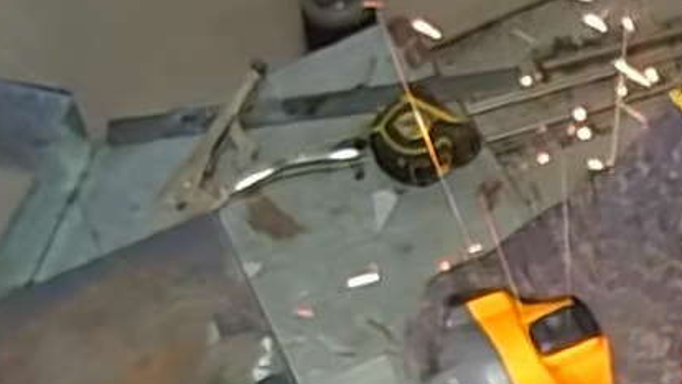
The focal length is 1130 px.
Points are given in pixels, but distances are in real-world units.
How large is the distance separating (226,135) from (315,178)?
0.273 ft

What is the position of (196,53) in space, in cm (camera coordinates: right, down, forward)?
(-18.4, -17.6, 148.6)

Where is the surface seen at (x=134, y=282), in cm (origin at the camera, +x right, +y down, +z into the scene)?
(-11.9, 5.3, 66.3)

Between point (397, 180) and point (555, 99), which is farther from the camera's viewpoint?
point (555, 99)

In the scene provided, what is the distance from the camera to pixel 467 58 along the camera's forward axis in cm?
167.3

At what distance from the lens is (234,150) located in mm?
936

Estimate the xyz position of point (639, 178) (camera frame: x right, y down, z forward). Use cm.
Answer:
(11.8, -0.5, 44.2)

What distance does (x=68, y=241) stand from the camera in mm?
917

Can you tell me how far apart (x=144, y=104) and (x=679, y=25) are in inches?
30.69

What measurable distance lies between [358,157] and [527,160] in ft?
2.24

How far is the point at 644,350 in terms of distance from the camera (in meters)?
0.43

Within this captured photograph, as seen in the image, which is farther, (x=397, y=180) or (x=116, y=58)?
(x=116, y=58)

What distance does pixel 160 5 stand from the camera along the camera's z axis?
4.687 ft

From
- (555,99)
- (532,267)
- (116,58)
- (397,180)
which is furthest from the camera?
(555,99)

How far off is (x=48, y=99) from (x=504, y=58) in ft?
3.02

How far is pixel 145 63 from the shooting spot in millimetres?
1463

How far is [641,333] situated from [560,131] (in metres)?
1.18

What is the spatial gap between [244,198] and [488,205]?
195 mm

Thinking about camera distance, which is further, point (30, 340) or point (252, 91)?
point (252, 91)

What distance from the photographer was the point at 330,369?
2.583ft

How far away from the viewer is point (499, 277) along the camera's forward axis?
0.47m

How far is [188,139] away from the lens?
961 mm

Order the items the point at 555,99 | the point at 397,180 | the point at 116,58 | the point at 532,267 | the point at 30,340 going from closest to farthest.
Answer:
the point at 532,267, the point at 30,340, the point at 397,180, the point at 116,58, the point at 555,99
